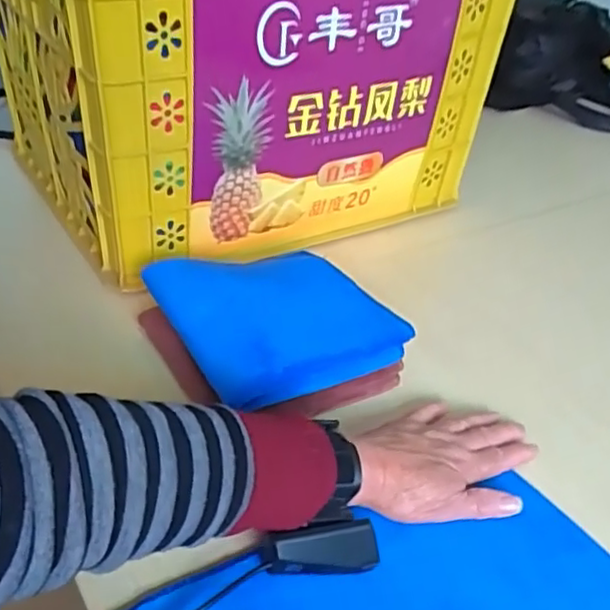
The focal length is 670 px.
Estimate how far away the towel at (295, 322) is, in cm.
55.8
